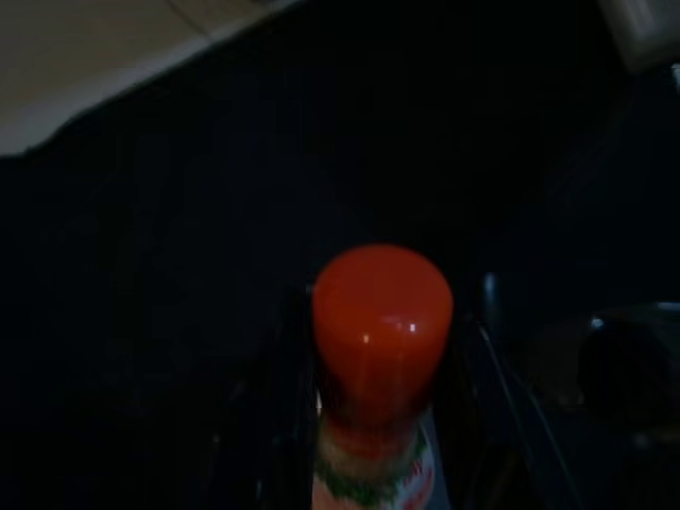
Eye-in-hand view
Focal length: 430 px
[request] How far should the jaws open to grab the red cap? Tell me briefly.
[reply] Just about 1.0 inches.
[request] Distance of the red cap from the lens? Tell me briefly.
[reply] The camera is 2.9 inches from the red cap.
